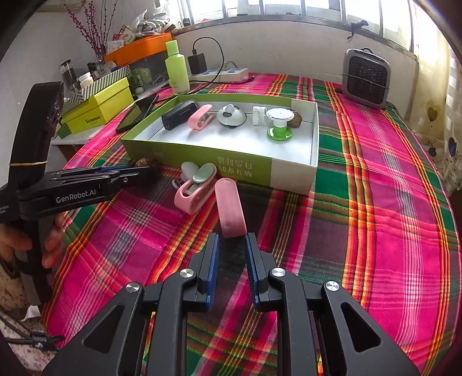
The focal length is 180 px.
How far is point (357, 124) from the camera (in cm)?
22.6
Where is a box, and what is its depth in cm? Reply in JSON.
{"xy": [242, 153], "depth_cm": 14.5}
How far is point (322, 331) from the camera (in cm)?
5.1
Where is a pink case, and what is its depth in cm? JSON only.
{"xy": [233, 226], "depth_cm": 12.7}
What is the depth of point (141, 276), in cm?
12.3
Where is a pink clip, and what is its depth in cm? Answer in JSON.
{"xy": [199, 119], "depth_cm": 23.6}
